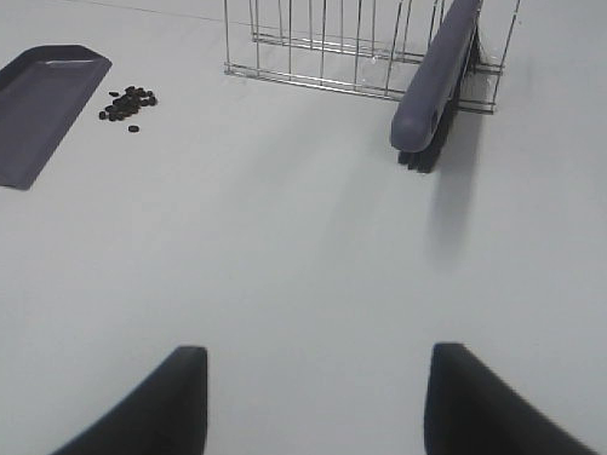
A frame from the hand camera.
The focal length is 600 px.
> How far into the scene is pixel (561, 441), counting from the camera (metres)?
Its depth is about 0.082 m.
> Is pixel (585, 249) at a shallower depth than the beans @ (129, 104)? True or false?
True
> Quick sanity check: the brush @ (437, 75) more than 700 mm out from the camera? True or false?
False
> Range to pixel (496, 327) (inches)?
Estimated at 17.1 in.
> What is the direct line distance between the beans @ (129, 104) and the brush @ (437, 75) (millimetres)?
Straight line: 332 mm.
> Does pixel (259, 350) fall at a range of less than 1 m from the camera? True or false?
True
